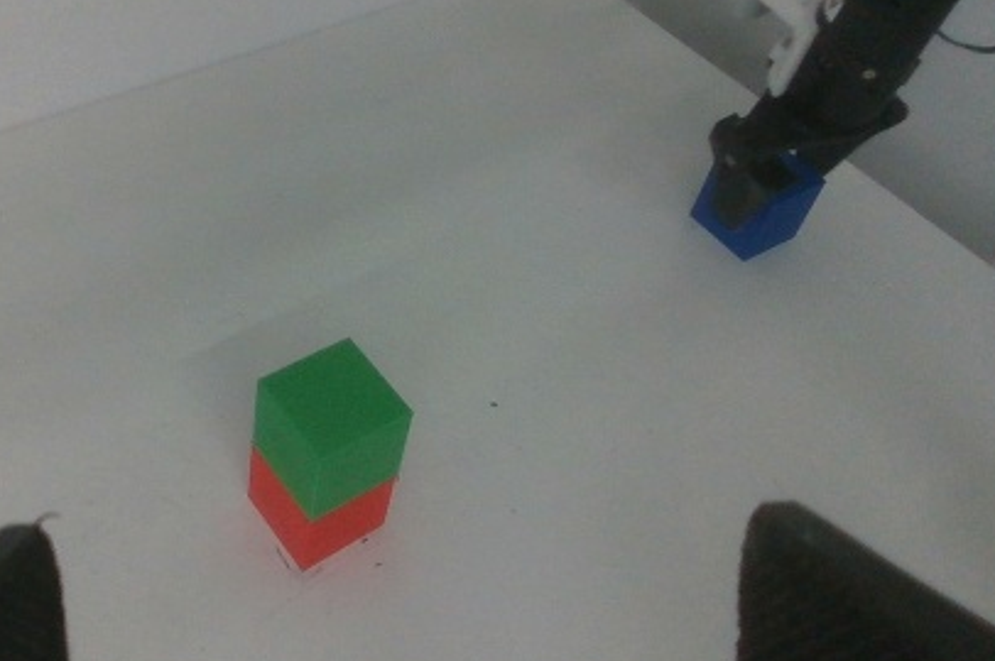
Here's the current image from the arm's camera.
How far is the green cube at (334,417) in front of your fingers, counting only the gripper's forward direction? Round it. Tell me briefly.
13 inches.
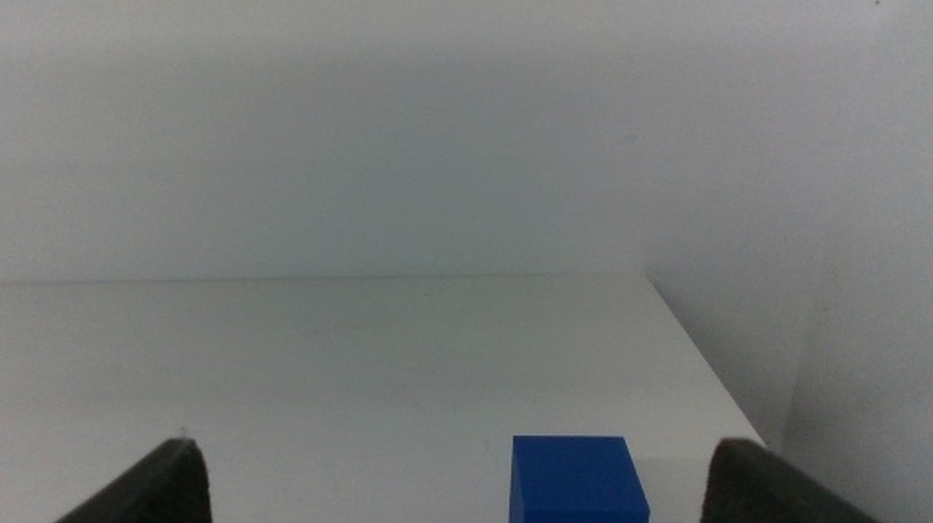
How far is the blue cube at (579,507) in front of your fingers, counting only the gripper's forward direction? Round it. Tell me briefly.
6 inches.
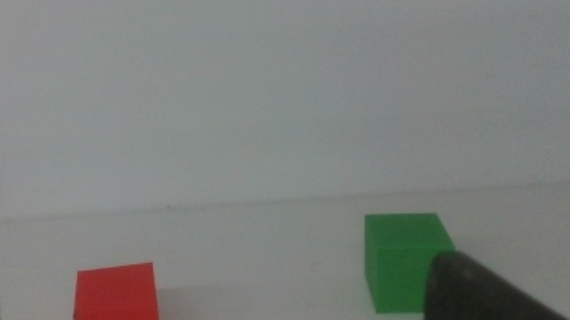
How far is the green cube at (407,238) in front of your fingers, counting only the gripper's forward direction? Round it. Tell me briefly.
12 inches.
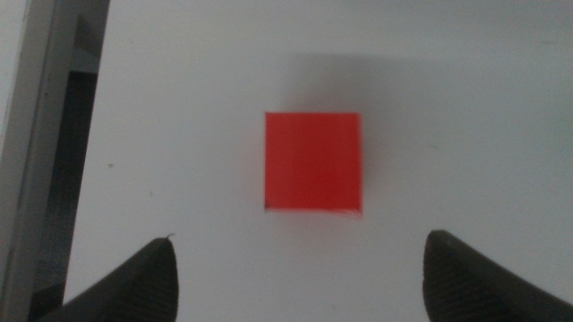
How far is the red cube at (313,157) in front of your fingers, counting only the gripper's forward direction? Round it. Tell me briefly.
4 inches.
